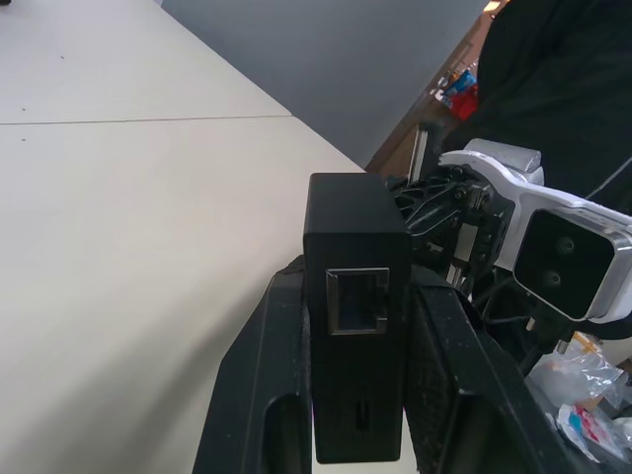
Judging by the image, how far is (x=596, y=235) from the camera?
0.14 metres

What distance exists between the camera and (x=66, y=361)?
157 mm

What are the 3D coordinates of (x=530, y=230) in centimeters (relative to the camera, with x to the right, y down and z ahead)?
(9.1, -0.5, 16.4)

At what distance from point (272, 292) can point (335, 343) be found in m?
0.02

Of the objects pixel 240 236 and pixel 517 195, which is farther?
pixel 240 236

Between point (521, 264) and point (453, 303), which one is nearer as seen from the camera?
point (453, 303)

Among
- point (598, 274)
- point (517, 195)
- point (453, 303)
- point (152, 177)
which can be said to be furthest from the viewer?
point (152, 177)

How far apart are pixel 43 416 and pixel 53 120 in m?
0.21

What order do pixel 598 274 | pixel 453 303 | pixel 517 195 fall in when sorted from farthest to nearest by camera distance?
pixel 517 195 > pixel 598 274 > pixel 453 303

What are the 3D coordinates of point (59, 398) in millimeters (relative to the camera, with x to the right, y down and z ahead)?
(-97, 60, 147)

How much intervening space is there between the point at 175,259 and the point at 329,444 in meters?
0.17

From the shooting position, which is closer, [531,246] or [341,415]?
[341,415]

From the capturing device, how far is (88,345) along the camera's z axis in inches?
6.57

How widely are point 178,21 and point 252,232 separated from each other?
2.173ft

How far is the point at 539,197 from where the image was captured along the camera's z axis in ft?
0.55

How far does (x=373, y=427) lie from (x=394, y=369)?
0.050ft

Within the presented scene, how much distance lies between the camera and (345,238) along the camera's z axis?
73 millimetres

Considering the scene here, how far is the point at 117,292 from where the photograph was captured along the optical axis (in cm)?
19.2

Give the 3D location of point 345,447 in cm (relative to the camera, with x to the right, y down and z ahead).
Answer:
(0.7, 4.6, 8.6)

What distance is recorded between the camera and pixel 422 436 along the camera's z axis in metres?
0.07

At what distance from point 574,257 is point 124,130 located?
0.31 metres

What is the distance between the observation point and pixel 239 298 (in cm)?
24.4

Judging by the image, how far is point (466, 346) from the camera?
6.4 centimetres
